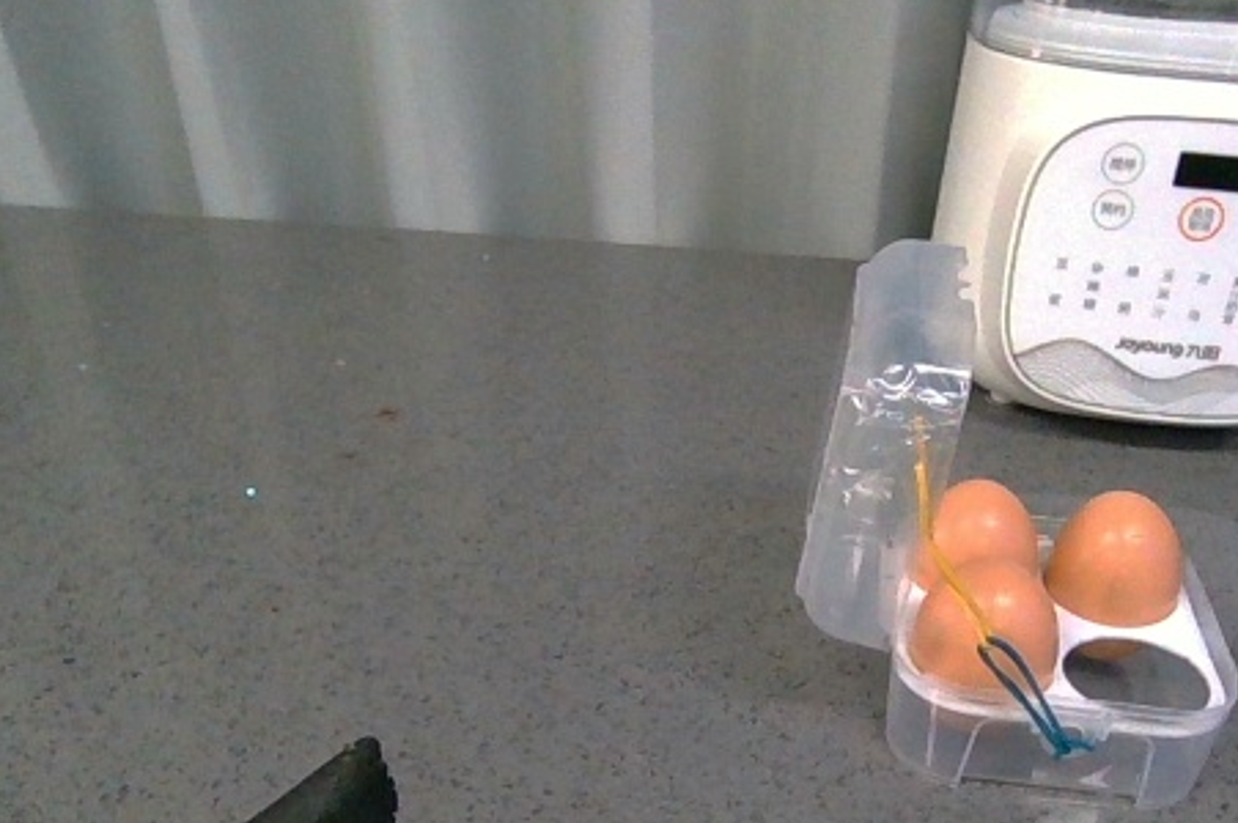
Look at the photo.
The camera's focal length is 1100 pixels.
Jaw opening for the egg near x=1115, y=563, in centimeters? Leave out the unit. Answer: 4.1
